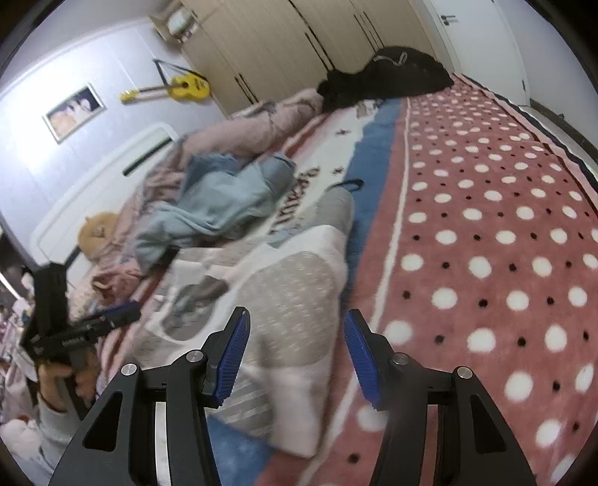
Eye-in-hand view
- In this picture, how far from the camera is point x=160, y=277 (cm)? Roughly is fine. Digits only.
= 47
- Estimate the real-world distance between the bed at pixel x=486, y=209 and the yellow ukulele at pixel x=186, y=86. Measure in cm. Roughly is fine. Digits only.
= 250
- Which is the closer of the two, point x=449, y=228 or the yellow ukulele at pixel x=186, y=86?
= point x=449, y=228
- distance from camera to point x=145, y=217 (cm)? Roughly is fine. Digits only.
= 73
- Which sits in front relative to the camera, the bed at pixel x=486, y=209 or point x=310, y=113?
= bed at pixel x=486, y=209
- So how far away from us is point x=167, y=191 in this picture (cm)? Roughly is fine. Digits only.
= 72
- Nearer to camera: point x=331, y=291, or point x=351, y=75?
= point x=331, y=291
